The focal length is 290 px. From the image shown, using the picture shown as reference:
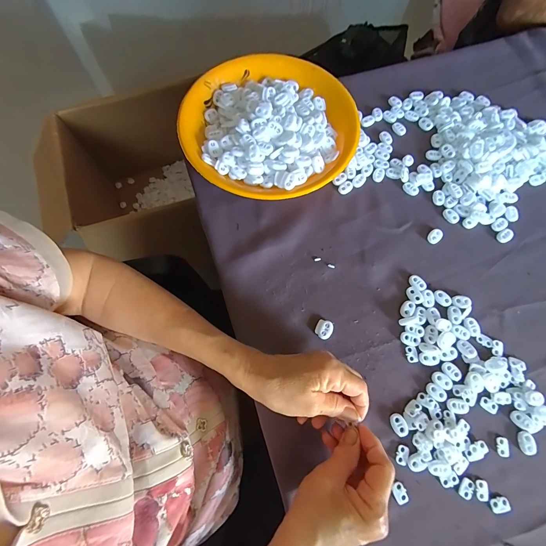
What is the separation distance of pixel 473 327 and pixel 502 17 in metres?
0.661

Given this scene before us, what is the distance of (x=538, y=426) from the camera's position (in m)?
0.323

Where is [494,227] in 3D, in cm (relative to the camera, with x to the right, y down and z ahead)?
(30.1, -6.2, 40.2)

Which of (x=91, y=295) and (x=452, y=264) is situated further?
(x=452, y=264)

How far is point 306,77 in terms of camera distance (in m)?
0.450

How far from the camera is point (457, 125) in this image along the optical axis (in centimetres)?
44.6

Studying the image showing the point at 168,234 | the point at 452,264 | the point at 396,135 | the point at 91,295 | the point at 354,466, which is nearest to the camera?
the point at 354,466

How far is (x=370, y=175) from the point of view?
426mm

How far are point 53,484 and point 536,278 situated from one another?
20.98 inches

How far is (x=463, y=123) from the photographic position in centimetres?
44.7

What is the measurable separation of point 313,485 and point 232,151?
0.378 meters

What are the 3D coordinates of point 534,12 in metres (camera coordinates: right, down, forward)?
(0.493, -0.493, 0.558)

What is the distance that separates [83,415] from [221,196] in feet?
0.975

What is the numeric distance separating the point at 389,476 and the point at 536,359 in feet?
0.815

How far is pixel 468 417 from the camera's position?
0.329m

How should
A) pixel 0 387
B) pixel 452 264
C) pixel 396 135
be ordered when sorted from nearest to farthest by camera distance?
pixel 0 387, pixel 452 264, pixel 396 135

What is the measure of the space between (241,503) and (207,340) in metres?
0.242

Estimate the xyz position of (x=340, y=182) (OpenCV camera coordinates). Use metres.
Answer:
(0.096, -0.129, 0.419)

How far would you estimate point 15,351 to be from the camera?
0.597 feet

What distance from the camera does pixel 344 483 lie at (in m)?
0.249

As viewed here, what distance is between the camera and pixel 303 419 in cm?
30.1

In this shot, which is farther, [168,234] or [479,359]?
[168,234]

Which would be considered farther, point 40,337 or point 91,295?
point 91,295
